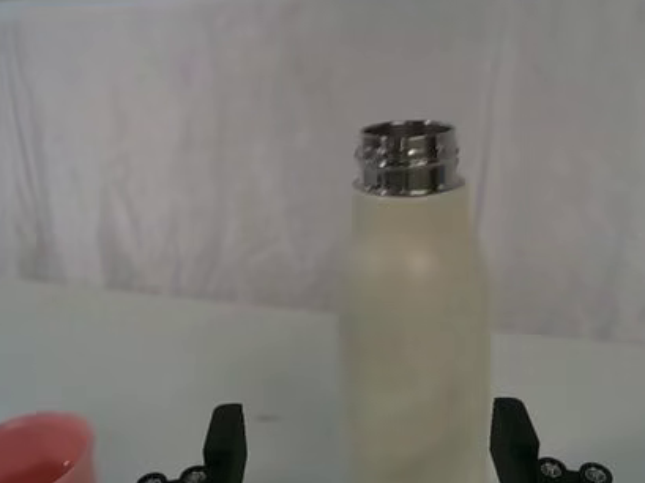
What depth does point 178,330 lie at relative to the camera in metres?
0.58

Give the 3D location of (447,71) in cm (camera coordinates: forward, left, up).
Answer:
(54.0, -11.0, 15.0)

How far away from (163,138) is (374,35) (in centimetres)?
26.1

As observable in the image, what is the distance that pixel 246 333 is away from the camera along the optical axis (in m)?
0.57

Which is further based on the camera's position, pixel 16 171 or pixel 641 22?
pixel 16 171

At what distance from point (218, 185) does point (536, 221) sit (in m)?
0.33

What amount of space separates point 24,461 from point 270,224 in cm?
37.4

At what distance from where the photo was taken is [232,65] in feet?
2.02

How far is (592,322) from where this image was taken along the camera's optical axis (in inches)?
22.29

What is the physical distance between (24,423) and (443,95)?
1.345 feet

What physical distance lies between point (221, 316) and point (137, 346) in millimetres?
82

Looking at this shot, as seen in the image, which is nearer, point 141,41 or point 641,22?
point 641,22

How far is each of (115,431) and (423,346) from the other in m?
0.29

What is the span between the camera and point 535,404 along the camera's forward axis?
436mm

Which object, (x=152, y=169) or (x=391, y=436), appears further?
(x=152, y=169)

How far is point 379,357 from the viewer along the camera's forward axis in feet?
0.80

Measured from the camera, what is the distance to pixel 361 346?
0.25 m

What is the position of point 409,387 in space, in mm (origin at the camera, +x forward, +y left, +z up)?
(243, -34, -57)

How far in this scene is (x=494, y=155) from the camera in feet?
1.80

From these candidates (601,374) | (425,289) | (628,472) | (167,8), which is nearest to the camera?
(425,289)

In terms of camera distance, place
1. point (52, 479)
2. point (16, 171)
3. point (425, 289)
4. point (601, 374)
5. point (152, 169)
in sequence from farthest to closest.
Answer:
point (16, 171), point (152, 169), point (601, 374), point (52, 479), point (425, 289)

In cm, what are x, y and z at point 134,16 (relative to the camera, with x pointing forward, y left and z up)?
(64.0, 19.4, 23.3)

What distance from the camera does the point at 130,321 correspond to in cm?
60.7
